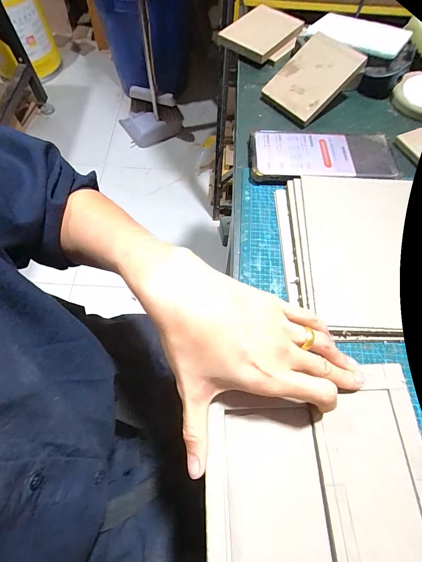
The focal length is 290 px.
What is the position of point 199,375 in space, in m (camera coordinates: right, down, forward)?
(-0.008, 0.064, 0.200)

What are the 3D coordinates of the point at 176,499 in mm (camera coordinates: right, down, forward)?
(-41, 263, 353)

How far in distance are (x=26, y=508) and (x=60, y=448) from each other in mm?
40

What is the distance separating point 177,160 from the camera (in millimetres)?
1383

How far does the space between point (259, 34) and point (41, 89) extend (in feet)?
5.316

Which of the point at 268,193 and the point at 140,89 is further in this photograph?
the point at 140,89

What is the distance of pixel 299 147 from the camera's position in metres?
0.336

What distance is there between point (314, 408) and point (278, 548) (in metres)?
0.094

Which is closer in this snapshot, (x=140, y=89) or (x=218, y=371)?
(x=218, y=371)

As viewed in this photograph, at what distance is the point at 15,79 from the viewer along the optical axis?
1.484 m

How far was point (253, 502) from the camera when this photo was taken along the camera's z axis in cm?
21.4

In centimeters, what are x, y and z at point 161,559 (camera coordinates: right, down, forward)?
(-5.6, 31.9, 33.6)

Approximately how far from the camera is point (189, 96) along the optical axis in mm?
1446

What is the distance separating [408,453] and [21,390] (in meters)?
0.289

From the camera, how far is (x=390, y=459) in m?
0.223

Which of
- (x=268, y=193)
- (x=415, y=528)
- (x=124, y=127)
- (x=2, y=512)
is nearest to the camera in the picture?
(x=2, y=512)

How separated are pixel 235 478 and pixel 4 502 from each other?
0.154 metres

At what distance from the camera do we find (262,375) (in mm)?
193

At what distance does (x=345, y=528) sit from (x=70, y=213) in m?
0.341

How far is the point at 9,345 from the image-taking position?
20.3 centimetres

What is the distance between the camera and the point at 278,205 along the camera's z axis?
31.8 cm

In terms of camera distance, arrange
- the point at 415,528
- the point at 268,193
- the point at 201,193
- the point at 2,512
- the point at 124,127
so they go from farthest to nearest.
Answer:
the point at 124,127 > the point at 201,193 > the point at 268,193 > the point at 415,528 > the point at 2,512

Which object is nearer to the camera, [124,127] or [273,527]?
[273,527]
